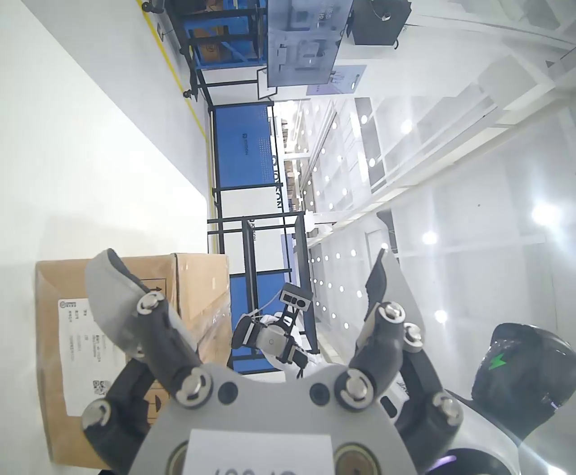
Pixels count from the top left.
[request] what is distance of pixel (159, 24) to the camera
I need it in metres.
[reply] Around 1.863 metres.
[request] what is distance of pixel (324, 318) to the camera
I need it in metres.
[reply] Around 6.479 metres.
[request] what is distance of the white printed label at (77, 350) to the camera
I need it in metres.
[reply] Around 0.215 metres.
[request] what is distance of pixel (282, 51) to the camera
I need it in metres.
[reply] Around 2.275 metres.
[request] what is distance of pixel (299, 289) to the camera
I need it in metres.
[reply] Around 0.445 metres.
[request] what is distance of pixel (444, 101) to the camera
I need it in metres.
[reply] Around 3.456 metres.
